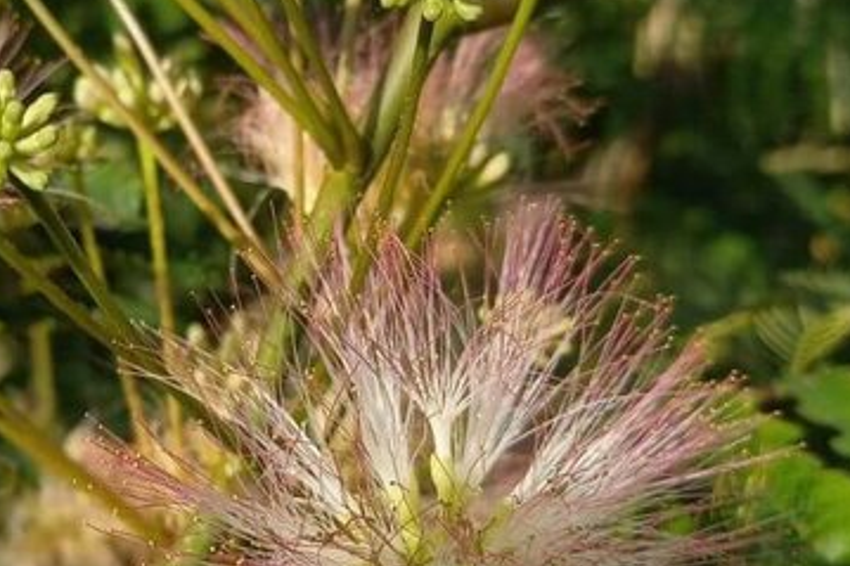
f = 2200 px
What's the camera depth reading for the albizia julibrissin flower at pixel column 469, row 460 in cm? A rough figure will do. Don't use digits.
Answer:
Twenty-three centimetres.
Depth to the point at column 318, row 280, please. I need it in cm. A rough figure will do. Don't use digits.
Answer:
Twenty-two centimetres.
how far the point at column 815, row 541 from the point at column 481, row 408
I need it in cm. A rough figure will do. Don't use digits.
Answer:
Four centimetres.
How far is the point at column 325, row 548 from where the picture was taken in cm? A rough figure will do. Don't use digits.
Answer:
Twenty-two centimetres.
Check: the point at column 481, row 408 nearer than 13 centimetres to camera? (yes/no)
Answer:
No.
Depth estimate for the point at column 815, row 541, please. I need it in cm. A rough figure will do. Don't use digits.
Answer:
Twenty-three centimetres.
